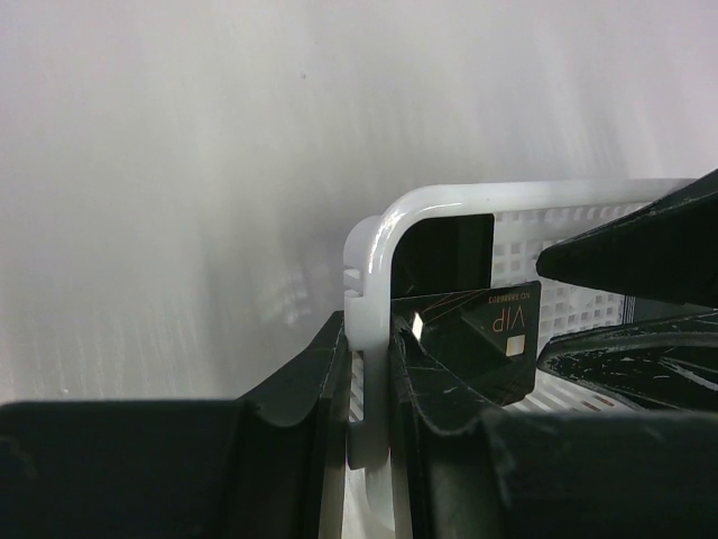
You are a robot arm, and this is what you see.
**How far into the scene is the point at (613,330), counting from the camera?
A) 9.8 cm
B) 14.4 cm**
B

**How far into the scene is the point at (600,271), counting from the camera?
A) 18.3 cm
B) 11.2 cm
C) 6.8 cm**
A

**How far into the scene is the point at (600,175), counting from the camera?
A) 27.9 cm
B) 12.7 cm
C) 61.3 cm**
A

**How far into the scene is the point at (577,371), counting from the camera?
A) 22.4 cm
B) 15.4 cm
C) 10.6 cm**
B

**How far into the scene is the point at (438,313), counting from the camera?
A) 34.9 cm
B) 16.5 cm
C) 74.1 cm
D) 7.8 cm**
B

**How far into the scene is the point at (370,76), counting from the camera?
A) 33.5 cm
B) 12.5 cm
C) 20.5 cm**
C

